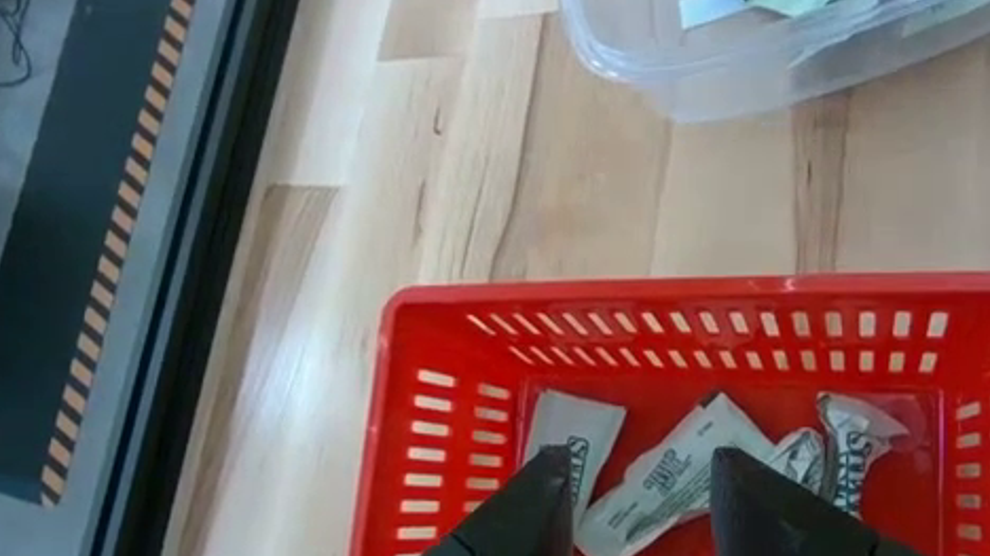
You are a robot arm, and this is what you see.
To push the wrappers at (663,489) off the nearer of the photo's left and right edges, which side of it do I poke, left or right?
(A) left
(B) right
A
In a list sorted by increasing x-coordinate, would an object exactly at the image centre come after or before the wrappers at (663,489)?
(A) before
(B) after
A
